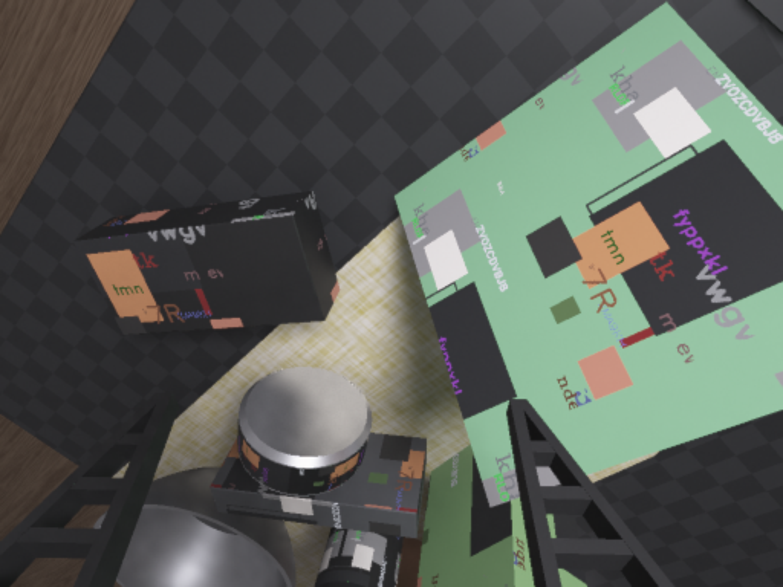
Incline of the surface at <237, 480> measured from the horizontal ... 90°
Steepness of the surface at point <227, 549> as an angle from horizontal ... 50°
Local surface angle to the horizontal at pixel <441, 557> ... 90°
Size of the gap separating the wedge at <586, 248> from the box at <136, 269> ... 1.8 inches
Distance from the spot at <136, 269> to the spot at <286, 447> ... 5.3 inches
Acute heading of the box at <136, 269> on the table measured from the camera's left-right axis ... 11°
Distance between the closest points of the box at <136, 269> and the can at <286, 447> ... 1.8 inches
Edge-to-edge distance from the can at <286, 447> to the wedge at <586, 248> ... 3.7 inches
